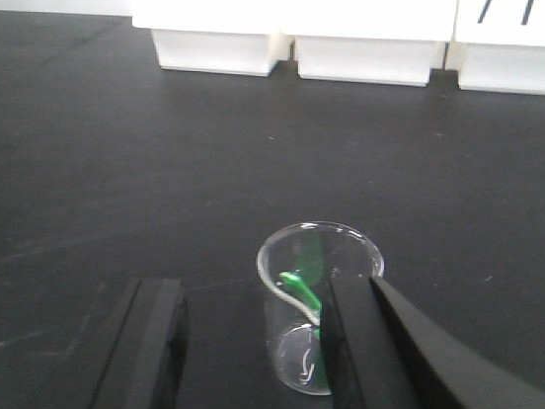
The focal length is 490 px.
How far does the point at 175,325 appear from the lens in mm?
97

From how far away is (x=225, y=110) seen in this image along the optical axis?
18.38 inches

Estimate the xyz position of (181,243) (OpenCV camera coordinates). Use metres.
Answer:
(-0.058, 0.025, 0.312)

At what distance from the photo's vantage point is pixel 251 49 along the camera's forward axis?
50.9 centimetres

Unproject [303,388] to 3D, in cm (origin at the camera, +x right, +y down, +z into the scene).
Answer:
(1.3, 8.0, 21.9)

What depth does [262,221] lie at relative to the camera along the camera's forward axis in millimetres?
328

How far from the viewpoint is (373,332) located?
9.3 centimetres

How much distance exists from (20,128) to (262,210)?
0.26 metres

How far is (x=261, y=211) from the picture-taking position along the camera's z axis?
1.106 feet

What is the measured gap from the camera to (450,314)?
263 millimetres

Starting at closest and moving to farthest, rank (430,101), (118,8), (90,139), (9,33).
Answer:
(90,139) < (430,101) < (9,33) < (118,8)

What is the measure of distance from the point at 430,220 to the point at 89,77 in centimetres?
41.4

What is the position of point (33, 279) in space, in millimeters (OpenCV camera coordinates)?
(-141, 44, 287)

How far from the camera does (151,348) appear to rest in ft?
0.28

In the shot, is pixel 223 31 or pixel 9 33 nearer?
pixel 223 31

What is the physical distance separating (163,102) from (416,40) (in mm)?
249

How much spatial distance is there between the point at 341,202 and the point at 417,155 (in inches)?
3.61

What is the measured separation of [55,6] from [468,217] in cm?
75.6

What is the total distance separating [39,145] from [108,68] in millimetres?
188

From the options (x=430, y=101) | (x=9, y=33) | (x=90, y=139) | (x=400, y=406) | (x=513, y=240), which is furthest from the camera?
(x=9, y=33)

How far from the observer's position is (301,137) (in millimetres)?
422

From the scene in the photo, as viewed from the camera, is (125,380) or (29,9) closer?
(125,380)

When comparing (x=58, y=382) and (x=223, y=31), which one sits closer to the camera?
(x=58, y=382)
